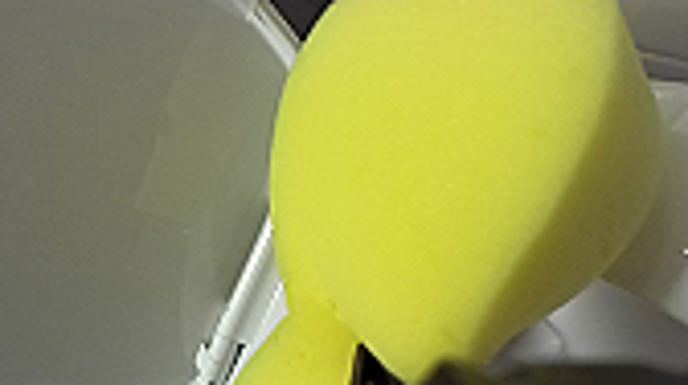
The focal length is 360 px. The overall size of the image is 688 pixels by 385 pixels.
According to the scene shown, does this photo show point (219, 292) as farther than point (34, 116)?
Yes

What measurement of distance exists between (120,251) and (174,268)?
3.7cm

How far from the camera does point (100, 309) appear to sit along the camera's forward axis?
24.6 centimetres

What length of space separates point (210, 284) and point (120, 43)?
6.92 inches

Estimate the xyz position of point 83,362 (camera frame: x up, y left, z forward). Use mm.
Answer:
(-118, 176, 250)

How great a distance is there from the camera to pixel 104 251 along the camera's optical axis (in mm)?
237

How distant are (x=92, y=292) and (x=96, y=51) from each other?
6.12 inches

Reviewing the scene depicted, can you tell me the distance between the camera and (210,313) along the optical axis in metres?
0.285

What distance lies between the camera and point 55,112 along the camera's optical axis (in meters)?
0.204

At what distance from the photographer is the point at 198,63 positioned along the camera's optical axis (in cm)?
23.0

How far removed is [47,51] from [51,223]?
0.330 feet

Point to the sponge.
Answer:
(452,174)

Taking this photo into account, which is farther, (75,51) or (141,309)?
(141,309)

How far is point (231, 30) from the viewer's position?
9.03 inches

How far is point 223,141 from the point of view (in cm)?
25.2

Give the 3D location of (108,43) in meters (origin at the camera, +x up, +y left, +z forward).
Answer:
(0.088, 0.130, 0.205)

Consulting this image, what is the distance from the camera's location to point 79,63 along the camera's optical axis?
202 millimetres

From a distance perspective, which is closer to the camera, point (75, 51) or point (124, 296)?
point (75, 51)
